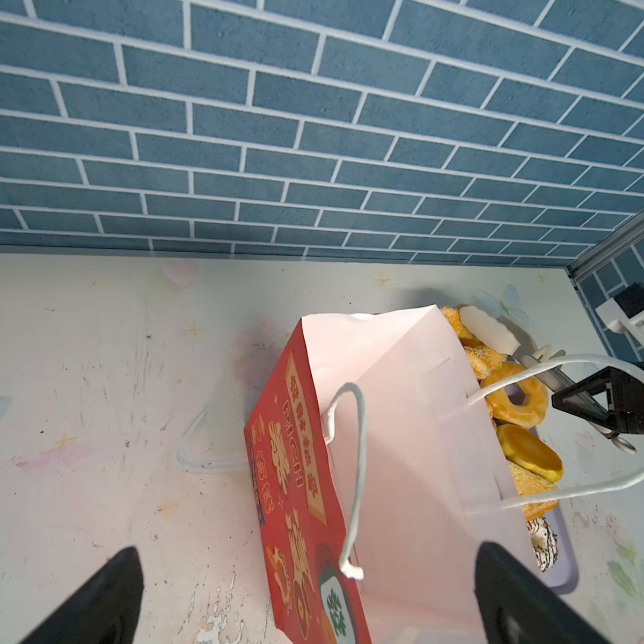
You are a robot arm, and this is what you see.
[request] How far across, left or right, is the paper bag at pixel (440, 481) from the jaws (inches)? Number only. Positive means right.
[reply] +4.2
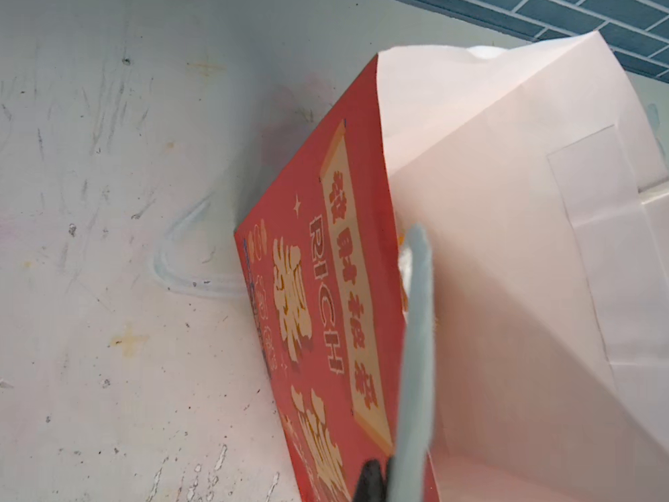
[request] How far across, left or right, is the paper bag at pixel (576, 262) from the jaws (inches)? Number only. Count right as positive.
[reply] +4.0
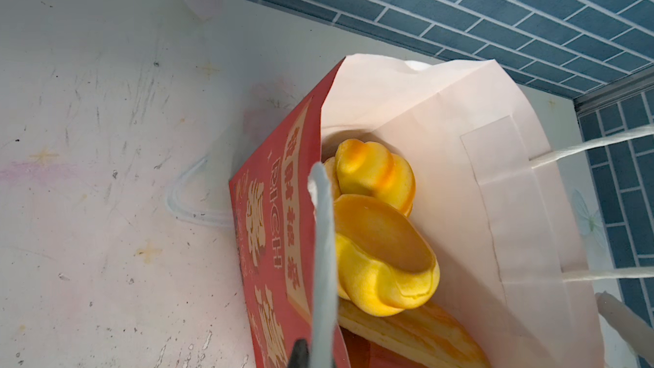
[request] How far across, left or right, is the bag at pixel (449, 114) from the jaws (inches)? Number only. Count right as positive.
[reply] +3.9
